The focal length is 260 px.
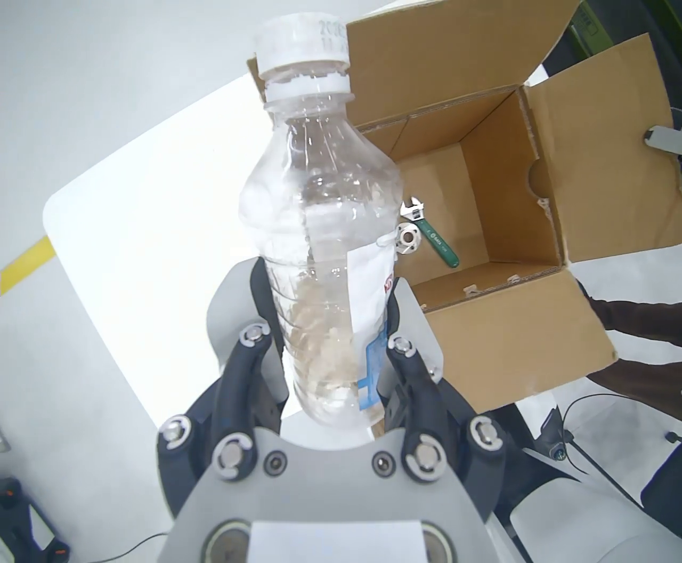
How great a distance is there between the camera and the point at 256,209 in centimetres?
9.1

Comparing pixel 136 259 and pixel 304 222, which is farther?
pixel 136 259

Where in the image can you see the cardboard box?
(495, 202)

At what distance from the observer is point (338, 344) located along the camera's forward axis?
11.6 cm

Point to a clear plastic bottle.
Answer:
(319, 212)

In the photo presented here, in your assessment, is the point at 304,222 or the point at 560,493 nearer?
the point at 304,222

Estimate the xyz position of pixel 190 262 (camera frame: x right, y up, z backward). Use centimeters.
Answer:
(-26.3, 4.1, -46.7)

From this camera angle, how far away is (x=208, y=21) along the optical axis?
38.84 inches

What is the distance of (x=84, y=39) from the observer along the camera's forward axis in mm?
978

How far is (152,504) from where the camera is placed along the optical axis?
1105mm

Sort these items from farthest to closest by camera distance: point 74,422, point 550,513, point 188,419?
point 74,422 → point 550,513 → point 188,419

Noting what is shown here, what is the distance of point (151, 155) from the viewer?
0.449m

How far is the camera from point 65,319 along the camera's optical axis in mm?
1058

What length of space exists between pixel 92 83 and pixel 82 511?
2020mm

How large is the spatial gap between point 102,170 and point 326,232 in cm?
59.5

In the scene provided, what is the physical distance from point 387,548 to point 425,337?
6.6cm

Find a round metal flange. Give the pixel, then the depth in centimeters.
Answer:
(407, 238), 43.8 centimeters

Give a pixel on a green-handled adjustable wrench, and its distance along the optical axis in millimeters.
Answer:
[435,242], 433 millimeters

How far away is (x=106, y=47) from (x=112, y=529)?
7.441ft

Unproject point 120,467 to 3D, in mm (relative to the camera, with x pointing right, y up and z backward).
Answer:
(-984, -850, -1095)

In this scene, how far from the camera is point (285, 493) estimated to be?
0.054 metres
